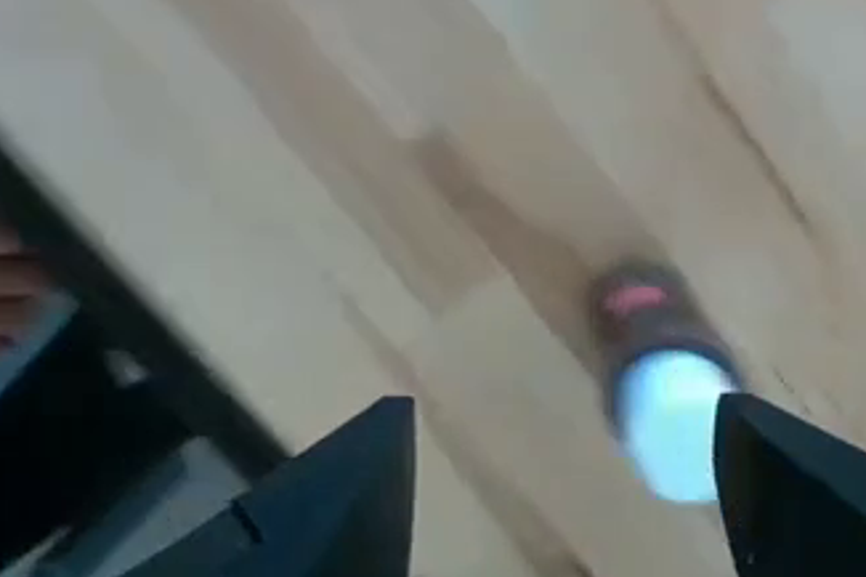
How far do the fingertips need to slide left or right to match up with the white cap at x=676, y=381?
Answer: 2.6 centimetres right.
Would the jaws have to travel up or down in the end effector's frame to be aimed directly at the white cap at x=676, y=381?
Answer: Down.
